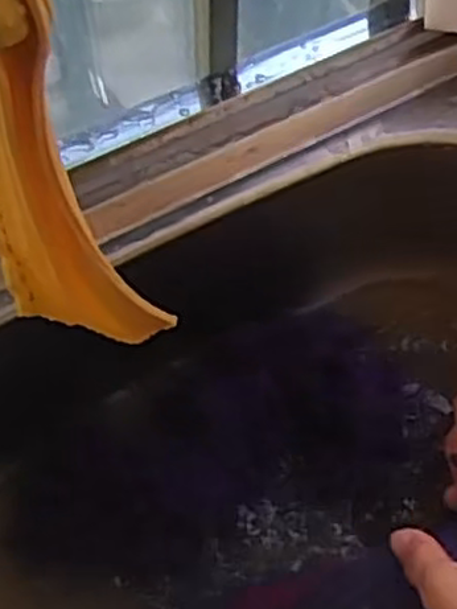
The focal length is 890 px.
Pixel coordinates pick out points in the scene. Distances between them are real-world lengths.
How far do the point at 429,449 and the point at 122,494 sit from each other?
0.175 metres

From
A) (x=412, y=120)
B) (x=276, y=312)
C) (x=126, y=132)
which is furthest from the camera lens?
(x=276, y=312)

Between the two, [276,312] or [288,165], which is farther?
[276,312]

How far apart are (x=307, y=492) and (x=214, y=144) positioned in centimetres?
19.6

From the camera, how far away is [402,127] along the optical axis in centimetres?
50.0

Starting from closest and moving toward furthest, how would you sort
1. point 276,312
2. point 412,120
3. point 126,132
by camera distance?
point 126,132 → point 412,120 → point 276,312

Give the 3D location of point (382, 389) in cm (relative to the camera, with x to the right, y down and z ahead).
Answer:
(9.2, 5.0, 52.6)

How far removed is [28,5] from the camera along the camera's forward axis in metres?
0.175

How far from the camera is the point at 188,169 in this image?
0.468 metres

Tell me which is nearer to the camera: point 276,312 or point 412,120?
point 412,120

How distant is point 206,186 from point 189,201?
0.042 ft

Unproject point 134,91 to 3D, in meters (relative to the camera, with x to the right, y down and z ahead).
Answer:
(-0.166, -0.381, 1.618)

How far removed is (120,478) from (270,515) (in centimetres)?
8.4

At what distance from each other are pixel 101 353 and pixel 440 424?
0.206 metres

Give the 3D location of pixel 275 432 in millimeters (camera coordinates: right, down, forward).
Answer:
(27, 71, 495)

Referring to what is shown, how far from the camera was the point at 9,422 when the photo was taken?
51.8 cm

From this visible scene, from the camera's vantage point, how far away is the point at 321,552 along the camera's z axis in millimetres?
465

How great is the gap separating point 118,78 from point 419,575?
1.360 meters

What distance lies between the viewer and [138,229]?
45.9cm

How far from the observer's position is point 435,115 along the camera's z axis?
0.505 metres

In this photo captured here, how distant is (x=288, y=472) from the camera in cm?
49.5

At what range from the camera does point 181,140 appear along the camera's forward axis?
1.527 ft
